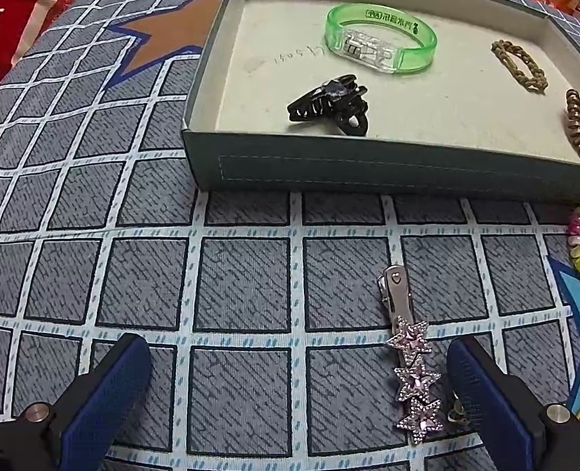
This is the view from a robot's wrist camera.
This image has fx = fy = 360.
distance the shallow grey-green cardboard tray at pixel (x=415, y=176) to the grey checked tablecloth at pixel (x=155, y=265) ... 4.3 inches
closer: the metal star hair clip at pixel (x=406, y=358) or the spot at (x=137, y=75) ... the metal star hair clip at pixel (x=406, y=358)
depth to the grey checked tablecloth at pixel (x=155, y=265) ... 5.2 inches
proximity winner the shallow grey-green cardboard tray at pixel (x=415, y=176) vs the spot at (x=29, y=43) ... the shallow grey-green cardboard tray at pixel (x=415, y=176)
